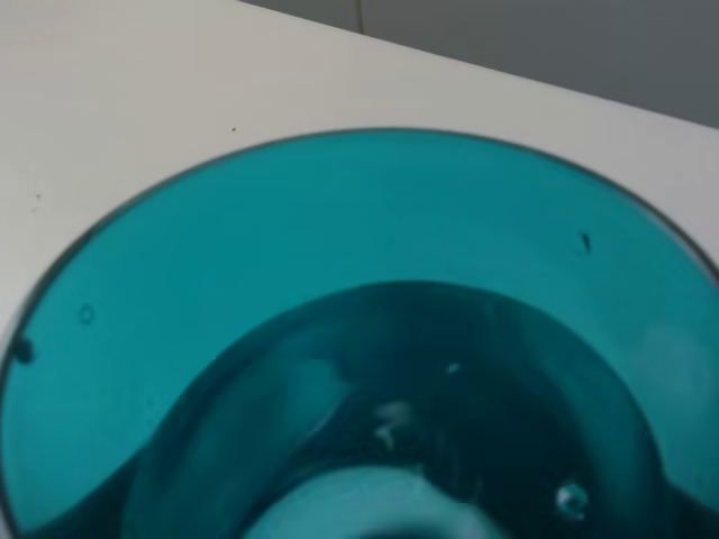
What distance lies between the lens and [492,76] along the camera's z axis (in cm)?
29.1

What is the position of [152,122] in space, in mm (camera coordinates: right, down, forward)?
(-90, -64, 297)

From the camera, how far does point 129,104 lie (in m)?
0.31

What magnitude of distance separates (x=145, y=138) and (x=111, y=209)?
0.147ft

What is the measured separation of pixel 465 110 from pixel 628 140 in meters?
0.06

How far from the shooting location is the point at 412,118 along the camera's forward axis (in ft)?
0.91

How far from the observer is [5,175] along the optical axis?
0.924 feet

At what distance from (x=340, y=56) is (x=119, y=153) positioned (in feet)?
0.36

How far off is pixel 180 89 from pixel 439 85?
0.12m

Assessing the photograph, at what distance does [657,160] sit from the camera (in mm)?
242

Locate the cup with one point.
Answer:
[360,281]

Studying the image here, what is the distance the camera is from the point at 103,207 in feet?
0.85

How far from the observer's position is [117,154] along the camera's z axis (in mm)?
283

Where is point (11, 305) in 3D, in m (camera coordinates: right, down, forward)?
(-0.116, 0.011, 0.228)

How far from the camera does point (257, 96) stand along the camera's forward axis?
0.992 feet
